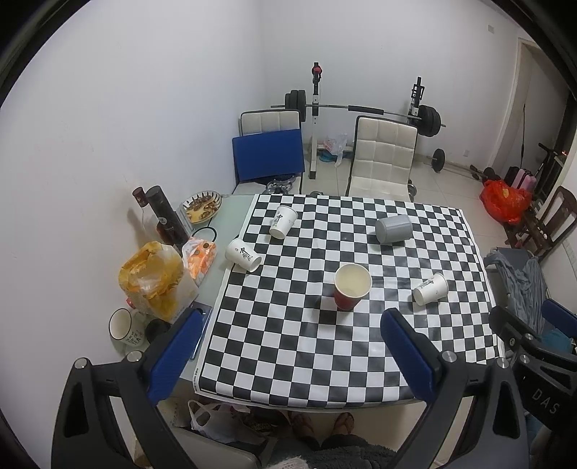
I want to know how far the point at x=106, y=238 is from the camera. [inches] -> 18.0 in.
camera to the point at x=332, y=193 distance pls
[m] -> 1.956 m.
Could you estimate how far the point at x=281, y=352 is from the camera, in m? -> 0.494 m.
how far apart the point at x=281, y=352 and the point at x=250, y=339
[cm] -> 8.7 cm.
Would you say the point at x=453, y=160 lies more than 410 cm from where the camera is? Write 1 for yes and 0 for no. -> 0
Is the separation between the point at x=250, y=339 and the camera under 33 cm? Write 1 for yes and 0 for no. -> 0
